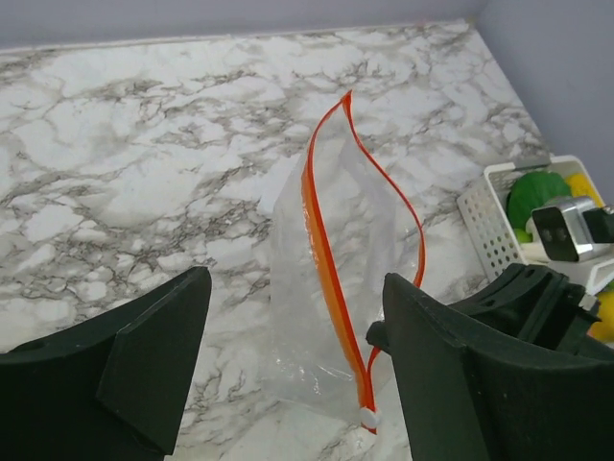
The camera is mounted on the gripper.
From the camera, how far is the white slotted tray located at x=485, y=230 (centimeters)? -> 55.5 cm.
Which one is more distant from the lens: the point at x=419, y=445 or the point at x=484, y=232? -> The point at x=484, y=232.
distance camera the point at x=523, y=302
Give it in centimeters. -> 23.2 cm.
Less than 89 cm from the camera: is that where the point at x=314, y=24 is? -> Yes.
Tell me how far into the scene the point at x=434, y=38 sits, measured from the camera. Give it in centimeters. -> 75.0 cm.
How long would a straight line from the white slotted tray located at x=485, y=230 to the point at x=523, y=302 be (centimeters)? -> 35.1 cm.
